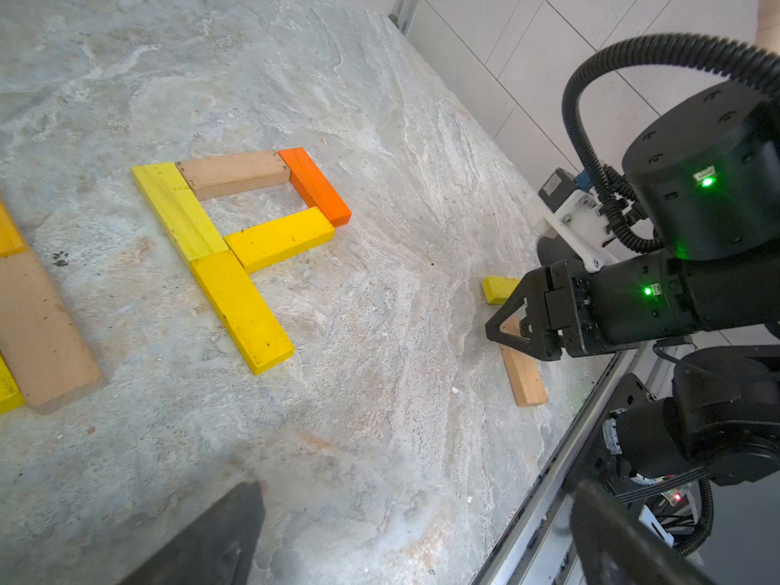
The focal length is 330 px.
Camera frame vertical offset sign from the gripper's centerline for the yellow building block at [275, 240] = Up
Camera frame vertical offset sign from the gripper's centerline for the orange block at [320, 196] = Up
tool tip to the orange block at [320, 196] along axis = 26.7 centimeters
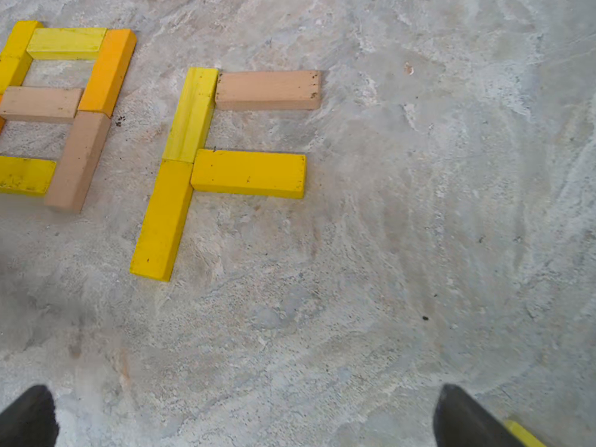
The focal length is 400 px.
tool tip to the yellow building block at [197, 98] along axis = 28.8 centimeters
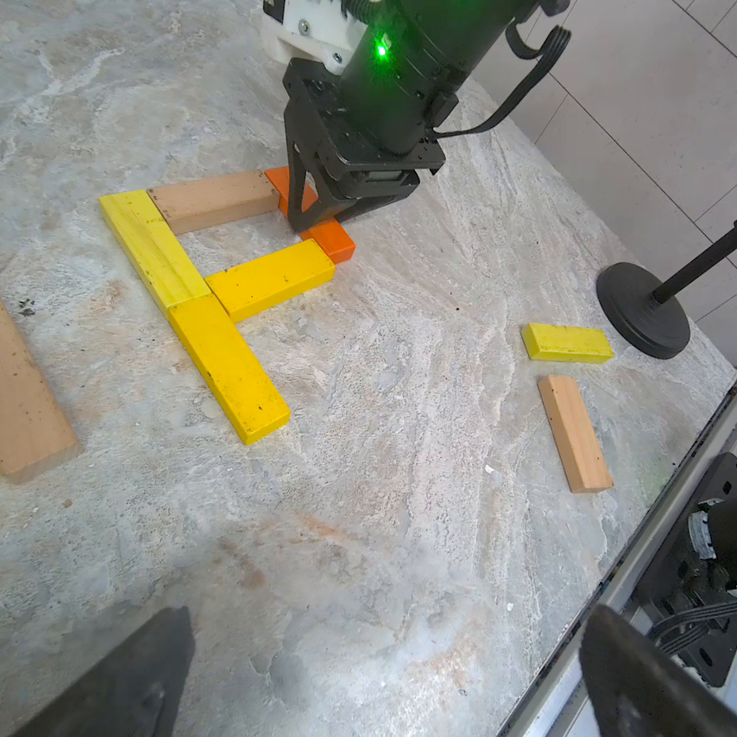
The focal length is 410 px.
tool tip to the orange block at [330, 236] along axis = 27.1 centimeters
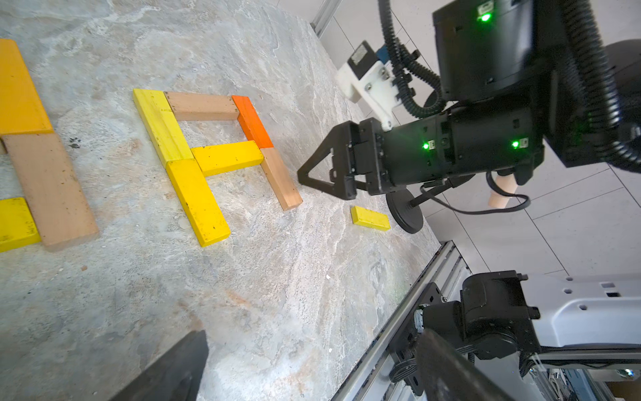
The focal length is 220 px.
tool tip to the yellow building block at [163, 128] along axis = 19.4 centimeters
